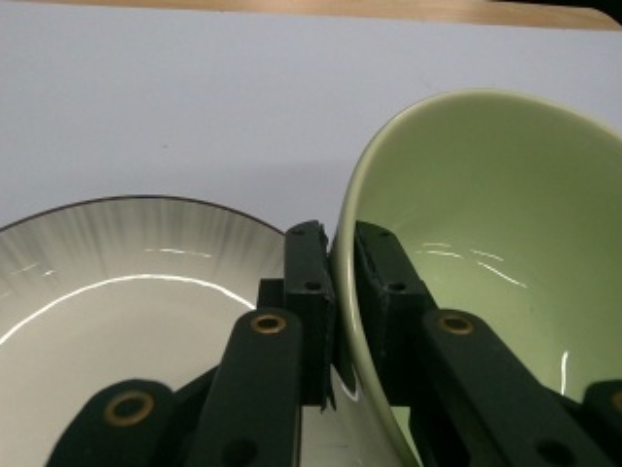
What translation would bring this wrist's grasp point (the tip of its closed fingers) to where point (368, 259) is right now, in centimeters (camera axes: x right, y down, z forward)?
(0.7, -0.2, -2.5)

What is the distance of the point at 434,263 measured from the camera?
0.175 m

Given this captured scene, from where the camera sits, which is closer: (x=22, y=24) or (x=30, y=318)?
(x=30, y=318)

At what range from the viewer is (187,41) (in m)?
0.304

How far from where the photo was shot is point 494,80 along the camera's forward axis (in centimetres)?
38.2

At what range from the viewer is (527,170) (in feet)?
0.530

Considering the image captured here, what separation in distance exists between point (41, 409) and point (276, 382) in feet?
0.451

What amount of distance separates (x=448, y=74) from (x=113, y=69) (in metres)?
0.267

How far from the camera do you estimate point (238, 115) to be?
0.891 ft

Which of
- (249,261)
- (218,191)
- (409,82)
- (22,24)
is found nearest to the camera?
(249,261)

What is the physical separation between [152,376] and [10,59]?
8.66 inches

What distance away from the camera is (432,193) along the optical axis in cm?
16.4

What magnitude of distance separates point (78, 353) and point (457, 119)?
0.540 feet

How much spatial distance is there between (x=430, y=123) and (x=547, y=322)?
0.100 meters

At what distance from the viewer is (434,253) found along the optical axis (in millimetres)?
176

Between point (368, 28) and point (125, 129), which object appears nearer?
point (125, 129)

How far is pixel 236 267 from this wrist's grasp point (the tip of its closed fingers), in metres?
0.090

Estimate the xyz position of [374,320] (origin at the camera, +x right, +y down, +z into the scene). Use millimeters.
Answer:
(12, 16, 80)

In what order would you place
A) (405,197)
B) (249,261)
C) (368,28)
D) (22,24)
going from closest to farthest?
(405,197), (249,261), (22,24), (368,28)

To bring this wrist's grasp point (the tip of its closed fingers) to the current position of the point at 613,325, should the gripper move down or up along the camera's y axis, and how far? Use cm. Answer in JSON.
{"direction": "down", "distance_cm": 2.7}

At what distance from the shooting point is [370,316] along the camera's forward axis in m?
0.082

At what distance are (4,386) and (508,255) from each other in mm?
201

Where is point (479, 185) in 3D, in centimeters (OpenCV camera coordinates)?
(6.5, -1.9, 16.7)

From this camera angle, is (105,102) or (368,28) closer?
(105,102)

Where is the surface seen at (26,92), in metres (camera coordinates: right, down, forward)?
(-0.166, -0.082, 0.237)

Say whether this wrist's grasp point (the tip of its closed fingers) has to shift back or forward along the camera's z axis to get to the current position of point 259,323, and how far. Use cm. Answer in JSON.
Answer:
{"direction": "back", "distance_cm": 4.1}

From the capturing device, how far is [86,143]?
228 mm
